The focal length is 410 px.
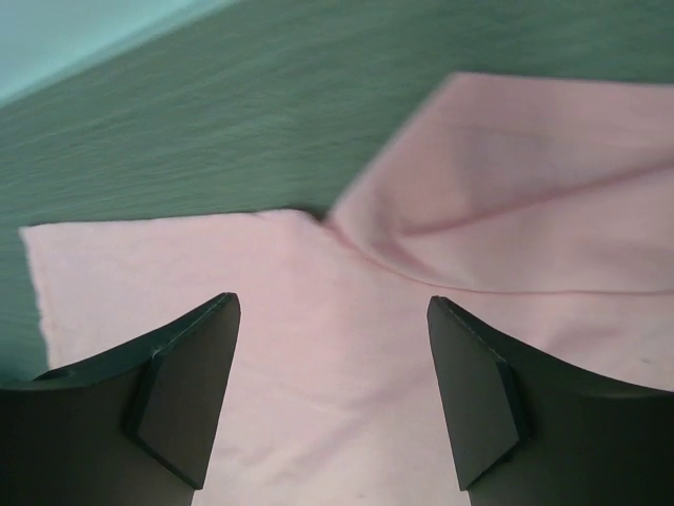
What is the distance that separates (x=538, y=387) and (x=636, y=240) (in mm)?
131

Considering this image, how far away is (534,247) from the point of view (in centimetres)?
18.3

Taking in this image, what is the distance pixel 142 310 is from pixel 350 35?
271 millimetres

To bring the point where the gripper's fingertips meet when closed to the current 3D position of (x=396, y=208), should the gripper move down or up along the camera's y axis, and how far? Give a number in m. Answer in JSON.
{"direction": "up", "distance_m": 0.041}

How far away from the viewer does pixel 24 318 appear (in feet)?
1.562

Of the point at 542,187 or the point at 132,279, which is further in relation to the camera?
the point at 132,279

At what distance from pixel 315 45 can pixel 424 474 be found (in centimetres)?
24.7

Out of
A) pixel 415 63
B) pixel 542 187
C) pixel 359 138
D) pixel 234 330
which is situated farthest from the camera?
pixel 359 138

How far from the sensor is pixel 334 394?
0.835 feet

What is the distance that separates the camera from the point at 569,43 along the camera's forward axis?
16.6cm

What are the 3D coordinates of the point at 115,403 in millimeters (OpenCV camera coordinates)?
(-37, 25, 68)

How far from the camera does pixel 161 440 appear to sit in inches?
3.38

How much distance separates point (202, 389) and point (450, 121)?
0.514 feet

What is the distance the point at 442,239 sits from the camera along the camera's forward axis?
20.4 cm

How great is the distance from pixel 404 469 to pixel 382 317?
91 mm

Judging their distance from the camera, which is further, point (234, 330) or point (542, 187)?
point (542, 187)

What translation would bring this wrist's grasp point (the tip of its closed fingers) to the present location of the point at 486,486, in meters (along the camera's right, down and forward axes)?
(0.036, 0.035, -0.058)

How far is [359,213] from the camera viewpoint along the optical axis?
0.226m

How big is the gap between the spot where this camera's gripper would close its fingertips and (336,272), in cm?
9.0

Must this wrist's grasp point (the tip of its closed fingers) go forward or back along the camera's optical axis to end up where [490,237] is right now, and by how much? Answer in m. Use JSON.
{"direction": "forward", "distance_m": 0.043}

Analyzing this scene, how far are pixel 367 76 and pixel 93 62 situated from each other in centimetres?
25.6

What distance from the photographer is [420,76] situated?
199 millimetres

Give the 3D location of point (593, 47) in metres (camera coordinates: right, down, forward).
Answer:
(0.101, -0.081, 0.162)

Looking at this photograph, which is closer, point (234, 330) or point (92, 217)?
point (234, 330)

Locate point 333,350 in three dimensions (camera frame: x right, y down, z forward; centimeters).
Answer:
(-0.3, 5.9, 25.0)

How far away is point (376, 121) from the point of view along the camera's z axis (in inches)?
8.41

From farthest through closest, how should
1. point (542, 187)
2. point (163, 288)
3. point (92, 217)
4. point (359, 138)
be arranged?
1. point (92, 217)
2. point (163, 288)
3. point (359, 138)
4. point (542, 187)
